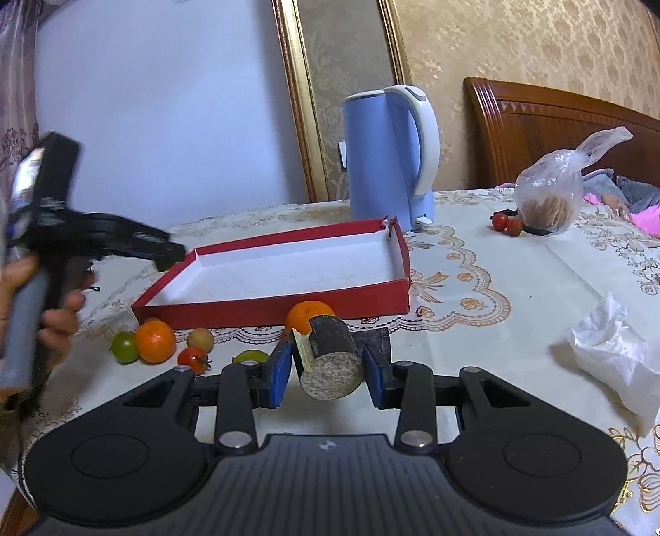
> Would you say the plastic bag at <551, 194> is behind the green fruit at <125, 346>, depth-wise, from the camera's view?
yes
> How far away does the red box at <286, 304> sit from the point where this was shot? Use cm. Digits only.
28.1
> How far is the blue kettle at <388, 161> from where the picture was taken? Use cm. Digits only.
43.9
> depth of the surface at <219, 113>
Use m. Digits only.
0.968
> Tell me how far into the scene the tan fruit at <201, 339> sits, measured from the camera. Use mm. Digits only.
263
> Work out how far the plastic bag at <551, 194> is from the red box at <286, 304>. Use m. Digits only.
0.382
